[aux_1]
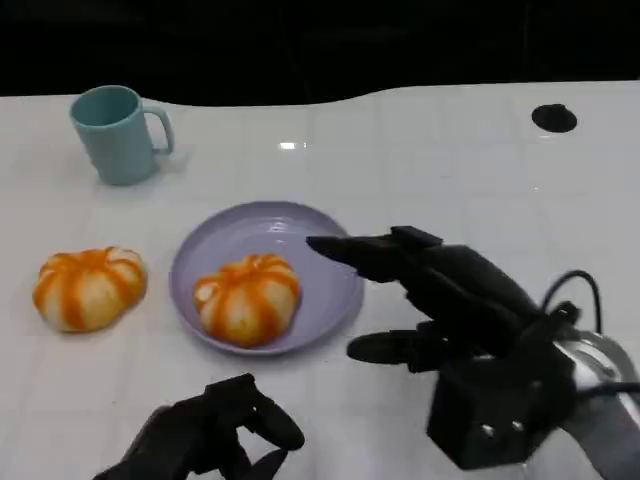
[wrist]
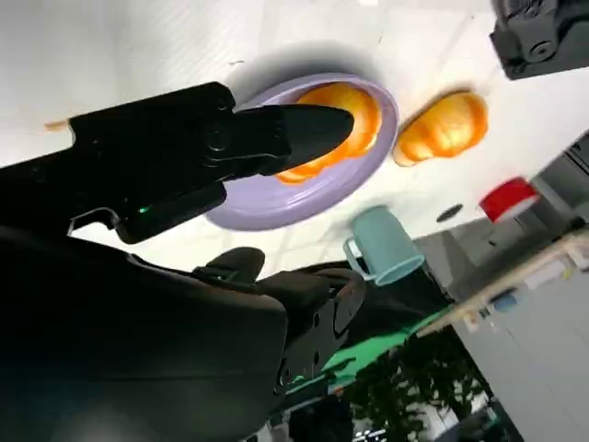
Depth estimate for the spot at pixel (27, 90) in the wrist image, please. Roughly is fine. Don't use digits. twenty centimetres
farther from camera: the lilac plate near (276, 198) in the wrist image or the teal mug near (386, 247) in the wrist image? the teal mug
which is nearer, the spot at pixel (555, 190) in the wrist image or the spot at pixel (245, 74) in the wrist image the spot at pixel (245, 74) in the wrist image
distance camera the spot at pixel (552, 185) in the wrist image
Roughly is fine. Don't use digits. one hundred sixty-one centimetres
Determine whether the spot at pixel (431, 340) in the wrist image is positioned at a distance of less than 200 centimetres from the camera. no
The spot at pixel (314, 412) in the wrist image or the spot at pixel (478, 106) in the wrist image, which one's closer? the spot at pixel (478, 106) in the wrist image
